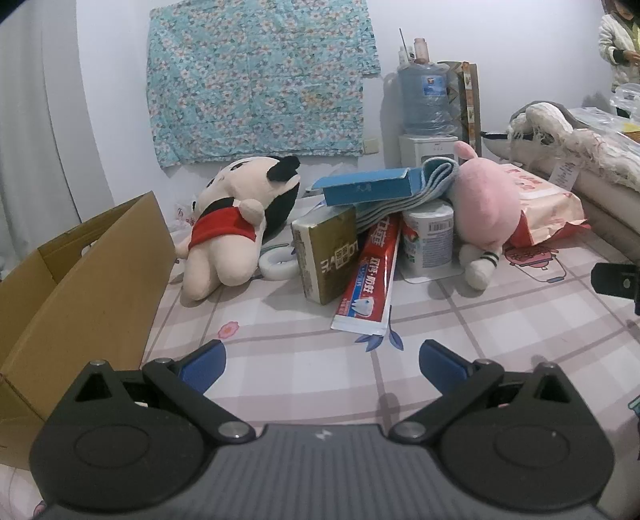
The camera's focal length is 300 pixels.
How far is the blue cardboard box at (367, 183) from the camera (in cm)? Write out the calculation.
Physical size ≈ 2.2 cm
Edges: (366, 172), (370, 201)
Size in the image = √((370 - 366)² + (201 - 172)²) = 29 px
Distance from the camera = focal length · physical size / size in the image = 300 · 2.2 / 29 = 22.8 cm
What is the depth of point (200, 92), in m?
1.372
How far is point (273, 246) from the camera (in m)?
0.367
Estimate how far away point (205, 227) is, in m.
0.307
